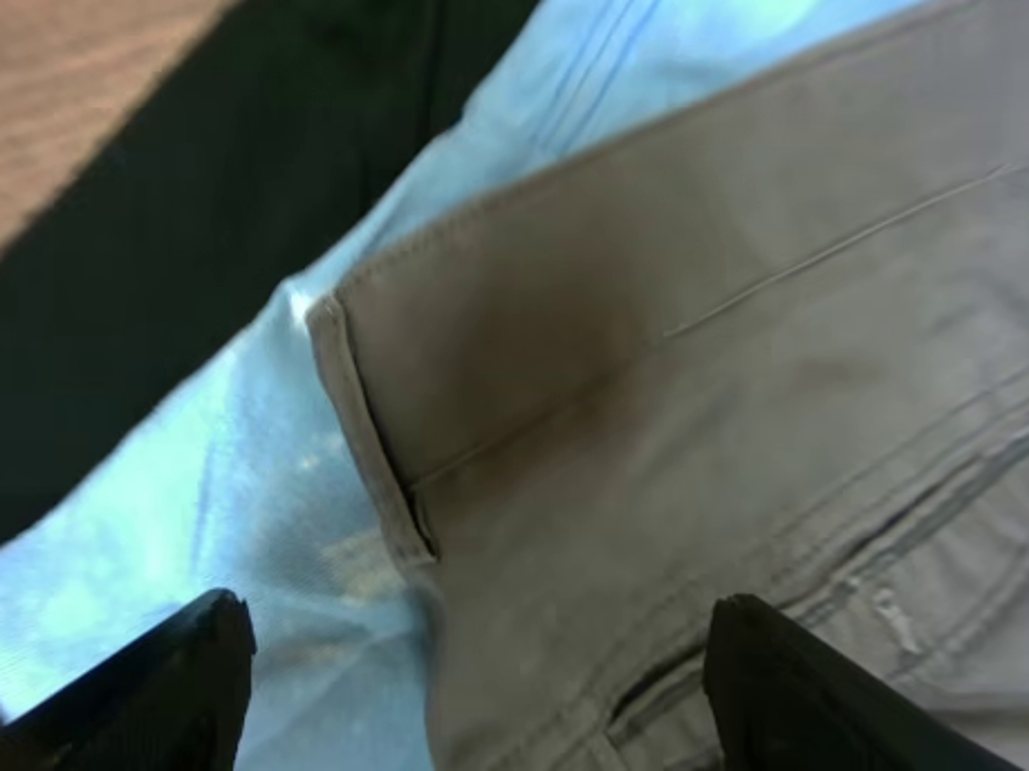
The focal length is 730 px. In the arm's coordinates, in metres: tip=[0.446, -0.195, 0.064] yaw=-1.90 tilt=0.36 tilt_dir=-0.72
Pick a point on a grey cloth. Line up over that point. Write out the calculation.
Grey cloth: pixel (781, 364)
Going straight down, the gripper lands at: (451, 544)
Gap right in the image ≈ 0.066 m
Gap up in the image ≈ 0.030 m
Image right, in the arm's axes = (cos(yaw), sin(yaw)) = (cos(-1.90), sin(-1.90)) = (-0.323, -0.946)
Image up, in the arm's axes = (-sin(yaw), cos(yaw)) = (0.946, -0.323)
Move = gap right * image right + gap up * image up = 0.066 * (-0.323, -0.946) + 0.030 * (0.946, -0.323) = (0.007, -0.072) m
New position = tip + move = (0.446, -0.195) + (0.007, -0.072) = (0.453, -0.267) m
Distance to move = sqrt(0.007^2 + (-0.072)^2) = 0.072 m
Lined up before moving (within 0.02 m)? 0.072 >= 0.02, so no
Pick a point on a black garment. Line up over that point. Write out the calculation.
Black garment: pixel (337, 68)
Going straight down, the gripper lands at: (451, 544)
Gap right in the image ≈ -0.020 m
Gap up in the image ≈ 0.089 m
Image right, in the arm's axes = (cos(yaw), sin(yaw)) = (cos(-1.90), sin(-1.90)) = (-0.323, -0.946)
Image up, in the arm's axes = (-sin(yaw), cos(yaw)) = (0.946, -0.323)
Move = gap right * image right + gap up * image up = -0.020 * (-0.323, -0.946) + 0.089 * (0.946, -0.323) = (0.091, -0.010) m
New position = tip + move = (0.446, -0.195) + (0.091, -0.010) = (0.537, -0.205) m
Distance to move = sqrt(0.091^2 + (-0.010)^2) = 0.092 m
Lined up before moving (within 0.02 m)? 0.092 >= 0.02, so no
